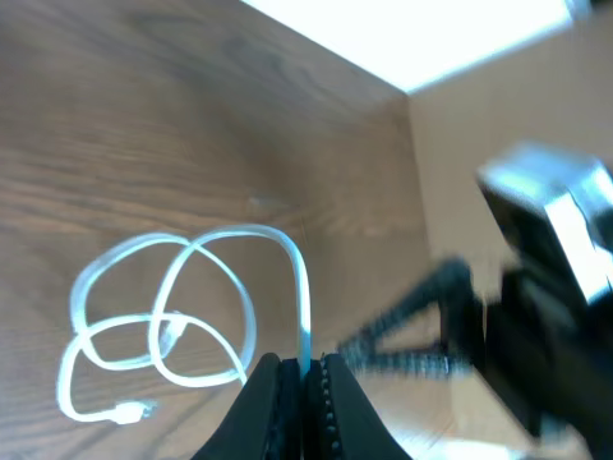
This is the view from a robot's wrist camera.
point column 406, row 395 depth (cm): 77.9
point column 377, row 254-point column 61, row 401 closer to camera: point column 61, row 401
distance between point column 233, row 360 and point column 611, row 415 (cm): 41.8
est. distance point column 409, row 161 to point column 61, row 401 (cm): 81.3
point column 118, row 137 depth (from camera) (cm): 43.3
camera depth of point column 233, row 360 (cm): 49.9
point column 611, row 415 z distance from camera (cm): 14.0
